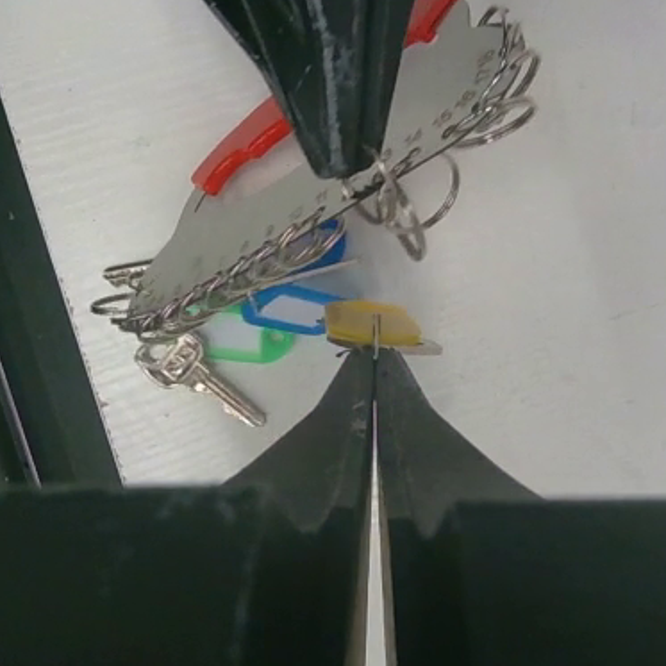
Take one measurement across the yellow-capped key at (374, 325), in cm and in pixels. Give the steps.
True span ≈ 2.2 cm
Endpoints: (326, 321), (420, 329)
Span in pixels = √((420 − 326)² + (329 − 321)²) = 94 px
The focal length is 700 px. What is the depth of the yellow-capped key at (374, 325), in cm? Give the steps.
Depth = focal length × true span / span in pixels = 700 × 2.2 / 94 = 16.4 cm
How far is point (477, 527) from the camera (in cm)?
3.2
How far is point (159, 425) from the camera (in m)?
0.257
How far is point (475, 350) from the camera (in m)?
0.265
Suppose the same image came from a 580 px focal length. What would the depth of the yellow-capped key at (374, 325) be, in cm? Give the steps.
Depth = focal length × true span / span in pixels = 580 × 2.2 / 94 = 13.6 cm
